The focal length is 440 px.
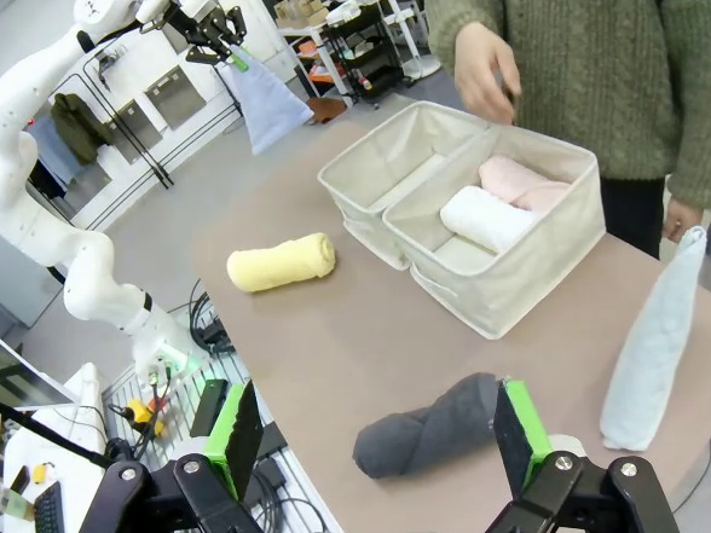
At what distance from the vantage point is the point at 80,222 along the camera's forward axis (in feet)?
12.77

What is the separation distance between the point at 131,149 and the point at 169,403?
12.192ft

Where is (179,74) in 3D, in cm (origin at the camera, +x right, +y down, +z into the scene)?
(-174.6, -189.8, 382.2)

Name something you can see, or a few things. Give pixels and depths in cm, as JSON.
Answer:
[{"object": "dark grey roll", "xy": [427, 426], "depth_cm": 48.4}]

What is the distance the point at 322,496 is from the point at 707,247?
174.3 centimetres

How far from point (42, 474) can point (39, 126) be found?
11.939 ft

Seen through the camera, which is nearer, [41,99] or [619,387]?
[619,387]

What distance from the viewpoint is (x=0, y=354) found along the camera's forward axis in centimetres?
75.5

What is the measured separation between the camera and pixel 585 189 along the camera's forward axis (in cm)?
54.6

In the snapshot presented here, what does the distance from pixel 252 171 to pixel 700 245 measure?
3300mm

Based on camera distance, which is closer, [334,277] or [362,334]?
[362,334]

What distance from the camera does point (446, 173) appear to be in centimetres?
70.1

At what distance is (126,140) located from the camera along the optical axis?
383.0cm

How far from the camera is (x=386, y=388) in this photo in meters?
0.63

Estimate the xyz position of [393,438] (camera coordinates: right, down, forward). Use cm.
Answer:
(4.4, 20.4, 49.4)

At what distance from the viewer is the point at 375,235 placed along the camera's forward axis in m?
0.76

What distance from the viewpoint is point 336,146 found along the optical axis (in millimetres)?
1167

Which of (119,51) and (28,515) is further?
(119,51)
